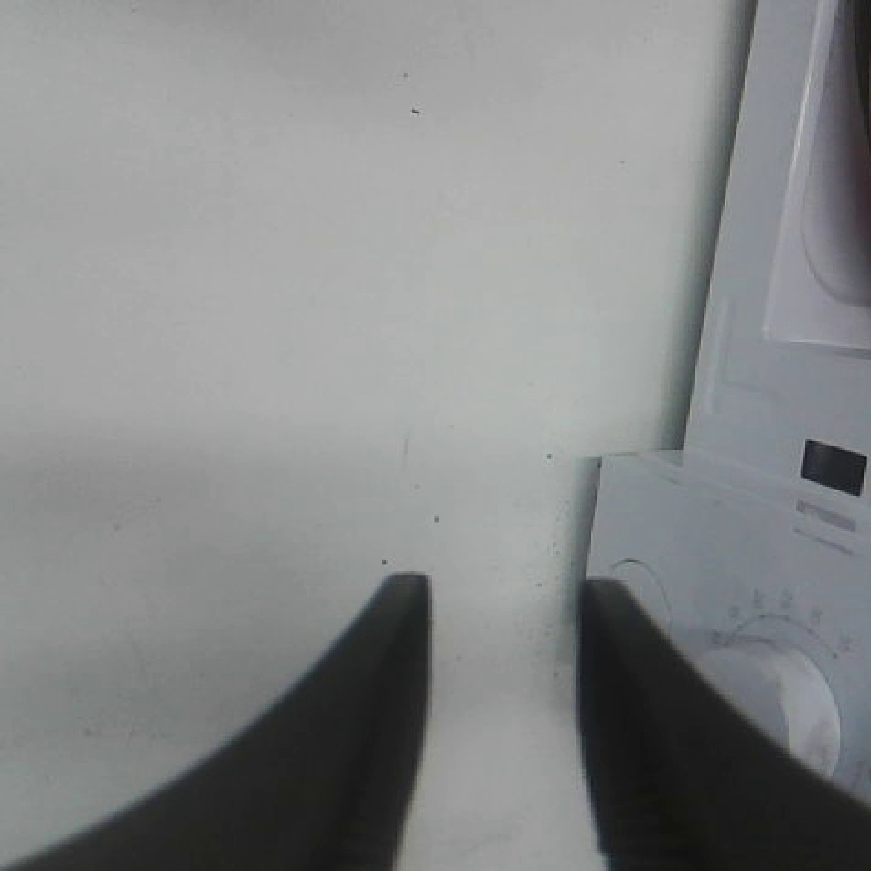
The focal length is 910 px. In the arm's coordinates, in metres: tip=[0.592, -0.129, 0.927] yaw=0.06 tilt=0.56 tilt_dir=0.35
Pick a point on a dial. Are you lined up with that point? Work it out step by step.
Dial: at (778, 687)
Spot straight below the gripper: (207, 414)
Error right in the image ≈ 0.099 m
Error up in the image ≈ -0.054 m
Image right, in the arm's axes = (cos(yaw), sin(yaw)) = (cos(0.06), sin(0.06)) = (0.998, 0.060)
Image up, in the arm's axes = (-sin(yaw), cos(yaw)) = (-0.060, 0.998)
Move = error right × image right + error up × image up = 0.099 × (0.998, 0.060) + (-0.054) × (-0.060, 0.998) = (0.102, -0.048) m
Target = tip + move = (0.592, -0.129) + (0.102, -0.048) = (0.694, -0.177) m
Length of the move = √(0.102² + (-0.048)²) = 0.113 m
Lined up (within 0.02 m)? 0.113 ≥ 0.02, so no
